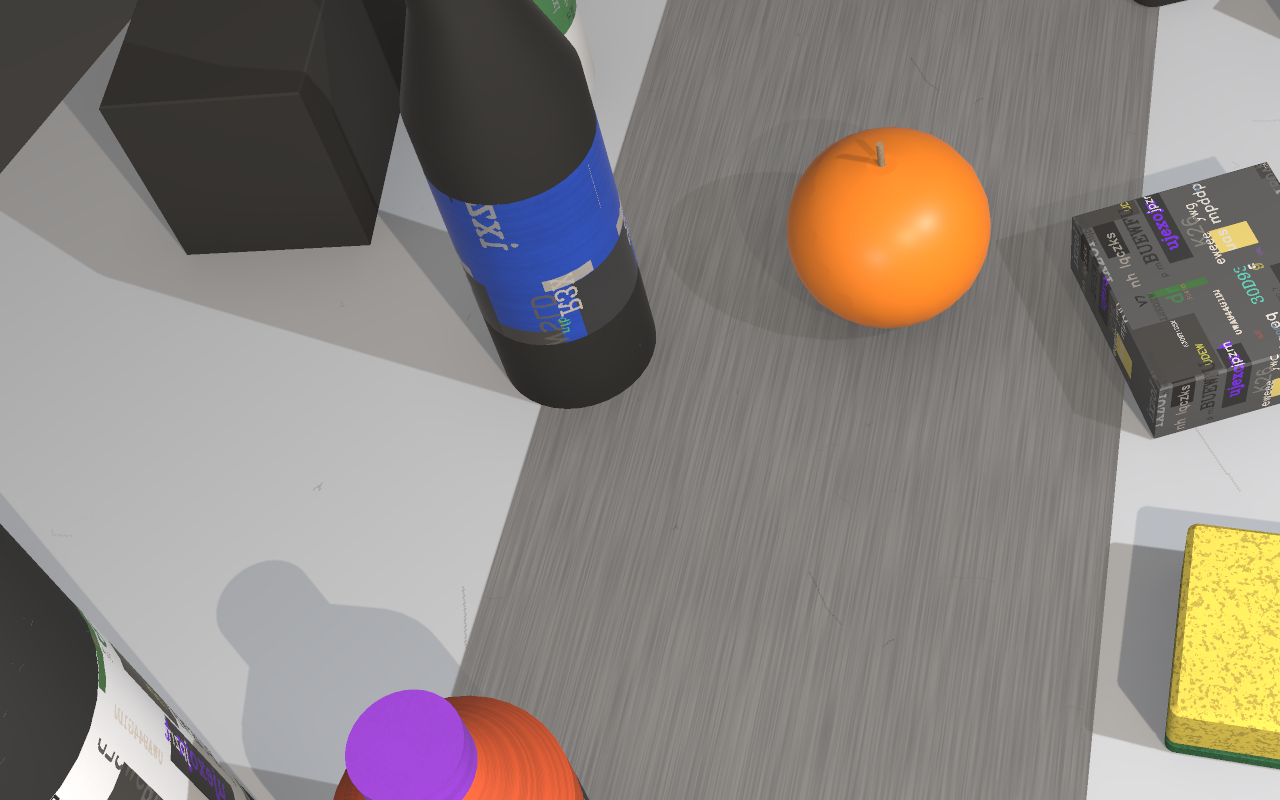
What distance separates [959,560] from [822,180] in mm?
140

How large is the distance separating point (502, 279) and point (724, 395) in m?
0.101

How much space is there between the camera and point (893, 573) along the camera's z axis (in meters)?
0.583

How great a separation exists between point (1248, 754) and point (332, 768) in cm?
29.2

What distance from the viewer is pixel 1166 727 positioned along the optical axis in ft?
1.721

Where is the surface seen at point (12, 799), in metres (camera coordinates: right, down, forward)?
(-0.146, 0.093, 0.403)

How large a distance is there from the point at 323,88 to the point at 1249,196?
1.130 feet

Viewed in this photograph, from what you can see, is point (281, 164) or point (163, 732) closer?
point (163, 732)

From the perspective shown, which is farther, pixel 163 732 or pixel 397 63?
pixel 397 63

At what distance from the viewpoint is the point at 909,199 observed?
59.2 cm

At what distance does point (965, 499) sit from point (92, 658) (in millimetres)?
298

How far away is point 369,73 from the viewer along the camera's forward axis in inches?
28.30

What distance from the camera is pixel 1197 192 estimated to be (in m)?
0.615

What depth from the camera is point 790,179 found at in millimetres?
693

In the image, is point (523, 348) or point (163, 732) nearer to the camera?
point (163, 732)

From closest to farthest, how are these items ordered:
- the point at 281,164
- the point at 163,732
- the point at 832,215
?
the point at 163,732 → the point at 832,215 → the point at 281,164

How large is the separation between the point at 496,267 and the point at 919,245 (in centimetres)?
14.4

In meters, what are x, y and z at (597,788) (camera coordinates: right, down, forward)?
(-0.014, 0.125, 0.558)

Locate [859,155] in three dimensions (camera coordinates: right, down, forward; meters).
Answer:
(0.077, -0.085, 0.605)

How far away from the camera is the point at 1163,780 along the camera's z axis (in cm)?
52.6

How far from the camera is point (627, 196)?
0.704 metres

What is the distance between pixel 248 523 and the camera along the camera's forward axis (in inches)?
25.34

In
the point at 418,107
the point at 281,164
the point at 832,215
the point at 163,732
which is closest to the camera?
the point at 163,732
